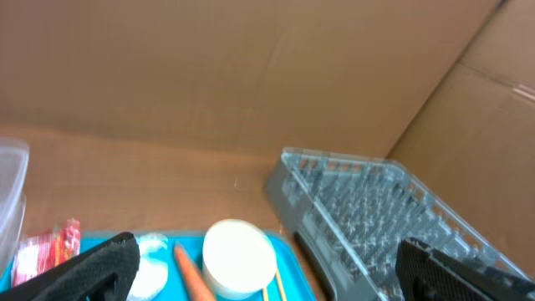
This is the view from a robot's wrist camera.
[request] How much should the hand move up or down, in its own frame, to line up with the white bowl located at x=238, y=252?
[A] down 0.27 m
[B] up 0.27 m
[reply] A
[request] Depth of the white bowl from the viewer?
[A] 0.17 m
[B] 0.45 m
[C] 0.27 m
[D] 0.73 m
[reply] B
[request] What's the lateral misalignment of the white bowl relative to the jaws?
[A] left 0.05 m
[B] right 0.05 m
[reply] A
